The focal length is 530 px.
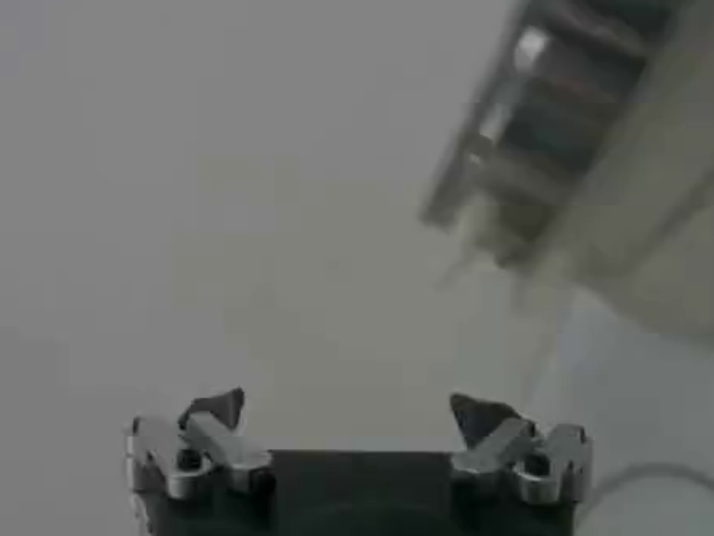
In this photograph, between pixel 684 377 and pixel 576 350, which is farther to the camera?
pixel 576 350

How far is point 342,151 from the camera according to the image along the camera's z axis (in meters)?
0.669

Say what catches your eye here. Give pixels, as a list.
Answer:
- steamer (649,121)

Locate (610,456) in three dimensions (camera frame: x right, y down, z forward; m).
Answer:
(0.193, 0.144, 0.416)

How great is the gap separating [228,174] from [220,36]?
6.81 inches

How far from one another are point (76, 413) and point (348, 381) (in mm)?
354

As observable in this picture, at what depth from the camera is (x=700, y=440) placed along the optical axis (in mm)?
334

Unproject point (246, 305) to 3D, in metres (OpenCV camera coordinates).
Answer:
(-0.143, 0.048, 0.673)

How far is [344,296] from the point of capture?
2.236 feet

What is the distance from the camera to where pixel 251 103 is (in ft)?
2.185

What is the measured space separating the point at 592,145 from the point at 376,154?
14.88 inches

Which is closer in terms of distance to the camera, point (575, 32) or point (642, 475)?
point (575, 32)

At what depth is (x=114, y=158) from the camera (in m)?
0.659

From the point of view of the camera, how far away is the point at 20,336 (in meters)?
0.649

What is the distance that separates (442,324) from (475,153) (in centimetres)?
38.4

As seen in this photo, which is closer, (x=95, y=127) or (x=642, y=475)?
(x=642, y=475)

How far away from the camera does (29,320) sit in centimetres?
65.1

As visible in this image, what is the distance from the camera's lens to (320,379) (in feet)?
2.223
